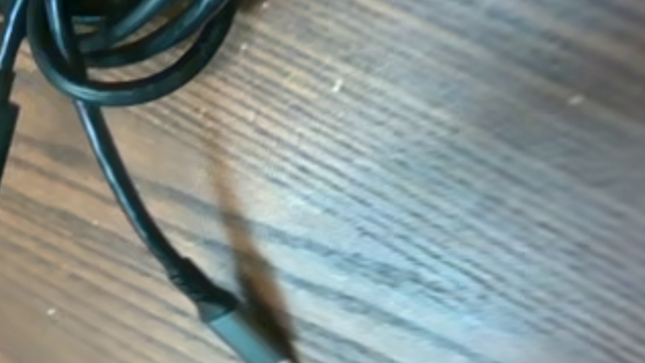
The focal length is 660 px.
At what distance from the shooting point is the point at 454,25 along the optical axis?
0.126 m

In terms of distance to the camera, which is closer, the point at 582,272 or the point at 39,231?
the point at 582,272

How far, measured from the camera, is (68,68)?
12.8 cm

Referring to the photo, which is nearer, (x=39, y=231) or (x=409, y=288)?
(x=409, y=288)

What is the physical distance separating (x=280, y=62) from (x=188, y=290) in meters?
0.062

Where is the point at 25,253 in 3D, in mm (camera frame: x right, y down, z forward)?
(-94, 23, 196)

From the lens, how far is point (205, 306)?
16.4cm

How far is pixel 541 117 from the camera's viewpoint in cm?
12.7

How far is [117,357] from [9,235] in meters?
0.052

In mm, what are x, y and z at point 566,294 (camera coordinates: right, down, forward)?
(46, 22, 138)

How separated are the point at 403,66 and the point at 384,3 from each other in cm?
1.2

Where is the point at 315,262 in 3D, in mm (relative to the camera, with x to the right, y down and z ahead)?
(-2, 19, 157)

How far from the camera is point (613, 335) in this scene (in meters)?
0.137

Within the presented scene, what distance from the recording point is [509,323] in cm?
14.4

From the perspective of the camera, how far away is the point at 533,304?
0.463ft

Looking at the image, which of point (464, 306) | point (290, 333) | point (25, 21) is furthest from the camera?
point (290, 333)

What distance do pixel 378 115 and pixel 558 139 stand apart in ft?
0.106

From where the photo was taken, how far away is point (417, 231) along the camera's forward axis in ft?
0.474

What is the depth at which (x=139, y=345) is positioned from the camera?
0.192 meters

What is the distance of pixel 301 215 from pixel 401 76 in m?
0.039

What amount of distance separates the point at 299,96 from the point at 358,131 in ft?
0.047

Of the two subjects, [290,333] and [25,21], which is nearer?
[25,21]

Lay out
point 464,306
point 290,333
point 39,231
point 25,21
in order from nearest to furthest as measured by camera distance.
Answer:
point 25,21, point 464,306, point 290,333, point 39,231
